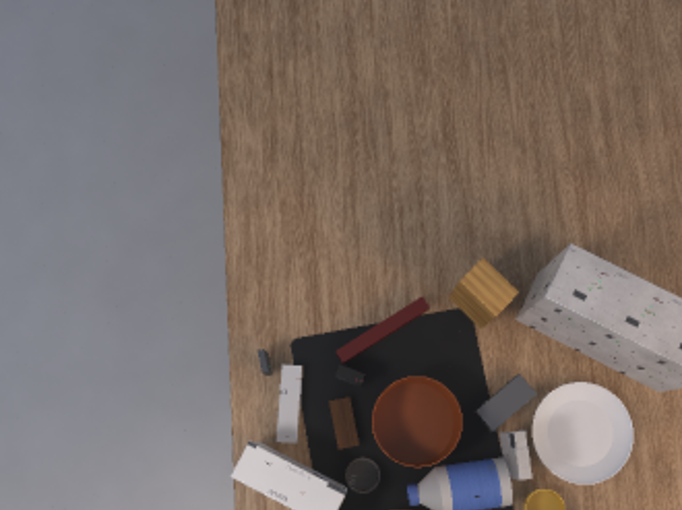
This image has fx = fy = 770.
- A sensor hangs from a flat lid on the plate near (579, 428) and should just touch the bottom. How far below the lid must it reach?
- 0.5 inches.
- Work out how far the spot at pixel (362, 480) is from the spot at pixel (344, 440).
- 2.5 inches.
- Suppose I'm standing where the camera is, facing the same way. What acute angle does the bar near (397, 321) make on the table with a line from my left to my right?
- 32 deg.
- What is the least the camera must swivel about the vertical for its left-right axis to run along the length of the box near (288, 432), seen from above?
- 86 deg.
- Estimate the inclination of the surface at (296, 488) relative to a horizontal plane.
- 0 deg.
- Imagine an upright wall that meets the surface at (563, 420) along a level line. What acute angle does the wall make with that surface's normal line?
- 1 deg.
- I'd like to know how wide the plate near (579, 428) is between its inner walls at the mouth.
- 5.6 inches.
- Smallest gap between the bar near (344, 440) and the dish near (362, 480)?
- 0.7 inches.
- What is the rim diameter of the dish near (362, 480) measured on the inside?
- 1.7 inches.
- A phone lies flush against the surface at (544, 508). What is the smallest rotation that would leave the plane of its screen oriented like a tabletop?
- 2 deg.
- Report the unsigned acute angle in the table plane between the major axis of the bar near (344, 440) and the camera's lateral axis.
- 79 deg.
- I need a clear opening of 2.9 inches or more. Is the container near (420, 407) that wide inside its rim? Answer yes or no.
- Yes.
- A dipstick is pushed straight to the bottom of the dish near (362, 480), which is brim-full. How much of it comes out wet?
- 0.4 inches.
